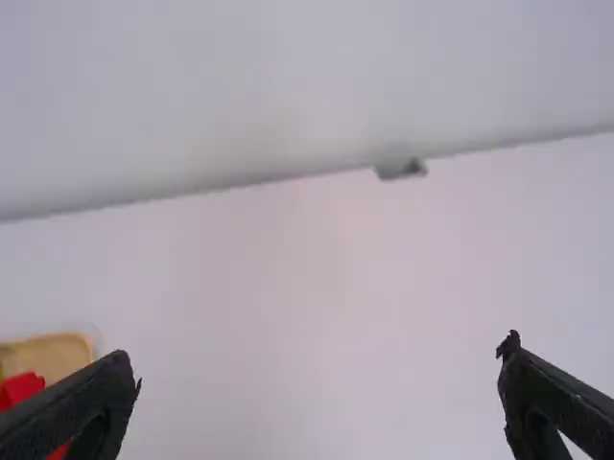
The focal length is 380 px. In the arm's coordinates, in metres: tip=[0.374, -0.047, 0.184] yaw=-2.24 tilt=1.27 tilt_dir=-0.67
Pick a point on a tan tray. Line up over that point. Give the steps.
Tan tray: at (54, 355)
Where the gripper would land: below the image
Error right in the image ≈ -0.224 m
Error up in the image ≈ 0.112 m
Image right, in the arm's axes = (cos(yaw), sin(yaw)) = (cos(-2.24), sin(-2.24)) = (-0.620, -0.784)
Image up, in the arm's axes = (-sin(yaw), cos(yaw)) = (0.784, -0.620)
Move = error right * image right + error up * image up = -0.224 * (-0.620, -0.784) + 0.112 * (0.784, -0.620) = (0.227, 0.106) m
New position = tip + move = (0.374, -0.047) + (0.227, 0.106) = (0.601, 0.059) m
Length of the move = sqrt(0.227^2 + 0.106^2) = 0.251 m
Lined up before moving (within 0.02 m)? 0.251 >= 0.02, so no
